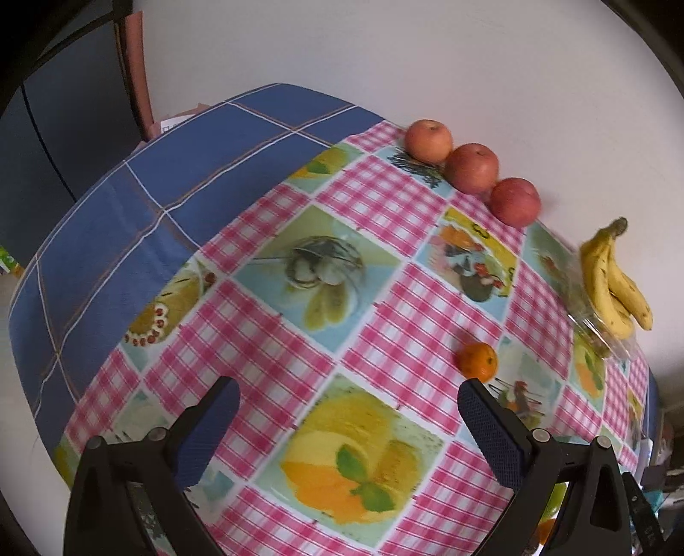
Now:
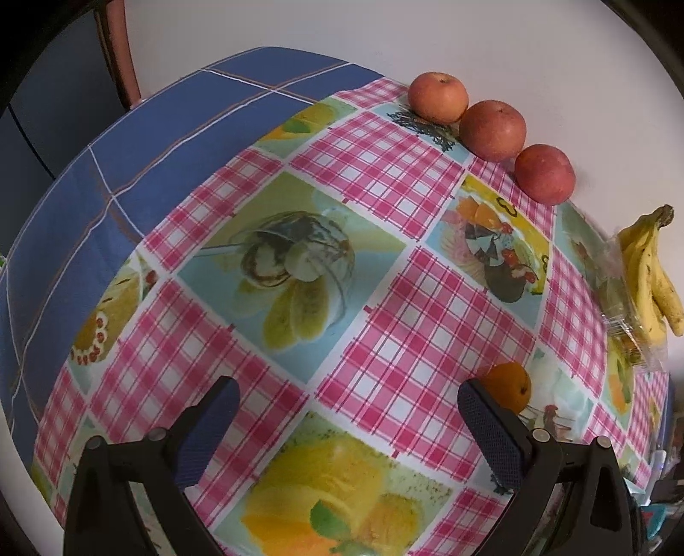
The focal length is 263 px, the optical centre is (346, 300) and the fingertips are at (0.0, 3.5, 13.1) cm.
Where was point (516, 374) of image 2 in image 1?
[485, 351]
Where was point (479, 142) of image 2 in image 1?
[461, 179]
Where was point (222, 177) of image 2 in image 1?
[263, 205]
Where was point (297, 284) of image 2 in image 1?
[326, 286]
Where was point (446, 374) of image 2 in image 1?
[433, 351]
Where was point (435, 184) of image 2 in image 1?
[423, 216]
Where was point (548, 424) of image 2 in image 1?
[519, 396]
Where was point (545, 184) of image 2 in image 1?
[514, 210]
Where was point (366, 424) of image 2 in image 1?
[377, 383]
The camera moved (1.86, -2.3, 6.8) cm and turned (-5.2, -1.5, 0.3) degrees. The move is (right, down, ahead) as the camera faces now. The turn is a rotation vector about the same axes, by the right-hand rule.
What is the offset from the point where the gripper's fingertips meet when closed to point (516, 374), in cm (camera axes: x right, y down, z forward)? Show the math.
In image 1: (485, 351)
Lens distortion: too large to triangulate
Estimated depth ≈ 13.1 cm
Right of the camera ≈ 10.3 cm
Down from the camera ≈ 4.4 cm
Offset = (right, down, depth) − fingertips = (10.3, 4.4, 13.1) − (0.0, 3.5, 13.1) = (10.3, 0.9, 0.0) cm
Between the fingers? no
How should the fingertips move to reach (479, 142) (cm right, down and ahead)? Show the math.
In image 1: (461, 179)
Lens distortion: too large to triangulate
Estimated depth ≈ 21.4 cm
Right of the camera ≈ 14.1 cm
Down from the camera ≈ -16.7 cm
Offset = (right, down, depth) − fingertips = (14.1, -16.7, 21.4) − (0.0, 3.5, 13.1) = (14.1, -20.2, 8.3) cm
Between the fingers? no
